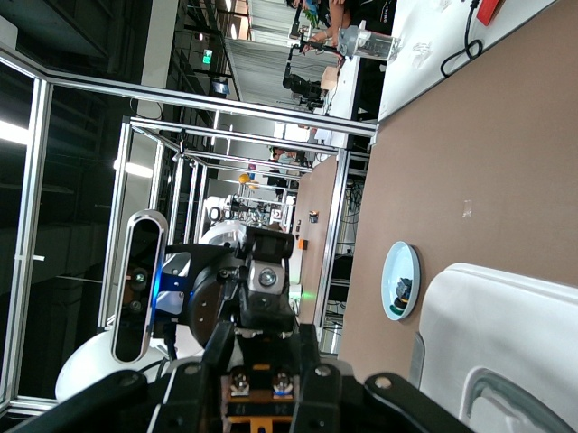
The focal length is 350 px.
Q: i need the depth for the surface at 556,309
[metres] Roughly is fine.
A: Approximately 0.21 metres.
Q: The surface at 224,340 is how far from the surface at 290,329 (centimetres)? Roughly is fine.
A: Approximately 3 centimetres.
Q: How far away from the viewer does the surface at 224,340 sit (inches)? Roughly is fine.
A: Approximately 6 inches.
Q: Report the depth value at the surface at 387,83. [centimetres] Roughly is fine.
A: Approximately 120 centimetres.
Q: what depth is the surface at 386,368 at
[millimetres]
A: Approximately 850 millimetres.
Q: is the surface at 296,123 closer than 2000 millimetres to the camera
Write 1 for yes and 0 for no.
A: 1
